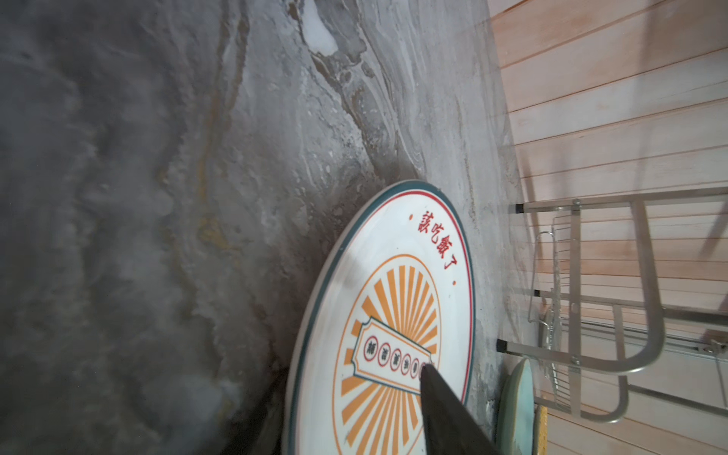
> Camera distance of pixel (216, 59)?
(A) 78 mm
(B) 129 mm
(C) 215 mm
A
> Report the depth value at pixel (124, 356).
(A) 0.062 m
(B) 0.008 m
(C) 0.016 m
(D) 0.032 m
A
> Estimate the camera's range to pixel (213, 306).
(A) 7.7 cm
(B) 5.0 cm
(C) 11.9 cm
A
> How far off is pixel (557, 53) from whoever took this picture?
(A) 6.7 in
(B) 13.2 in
B
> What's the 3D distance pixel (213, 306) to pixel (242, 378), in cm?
2.6 cm
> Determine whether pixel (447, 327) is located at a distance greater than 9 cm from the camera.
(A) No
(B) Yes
B
